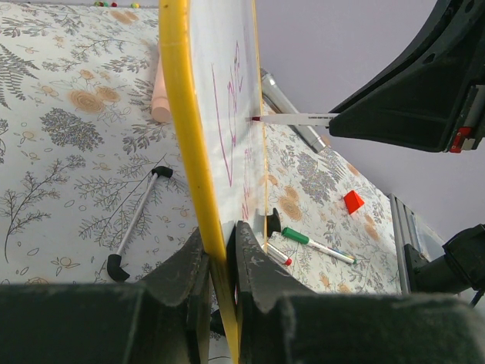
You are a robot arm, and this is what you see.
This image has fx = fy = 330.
Is the marker at column 289, row 233 located on the left relative to the gripper in this image?
(a) Yes
(b) No
(b)
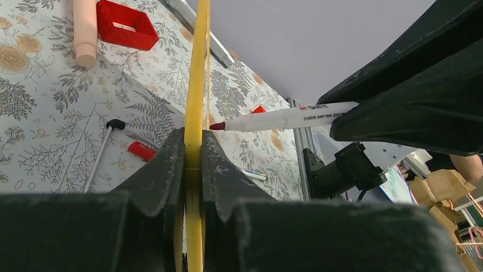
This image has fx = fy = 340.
Is the marker at column 308, row 115 located on the left relative to the gripper in this image?
(a) Yes
(b) No
(b)
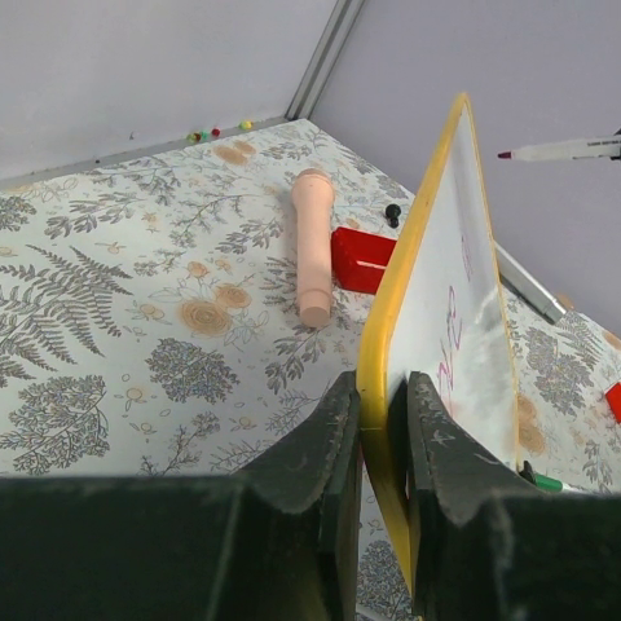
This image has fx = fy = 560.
Is the marker at column 584, row 148 located on the left relative to the gripper in this image?
(a) Yes
(b) No
(b)
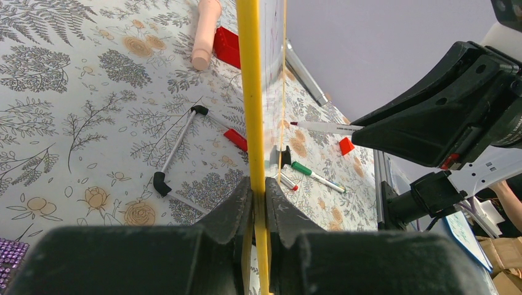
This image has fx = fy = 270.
Is the marker at column 296, row 165 located on the left relative to the gripper in this image?
(a) Yes
(b) No
(b)
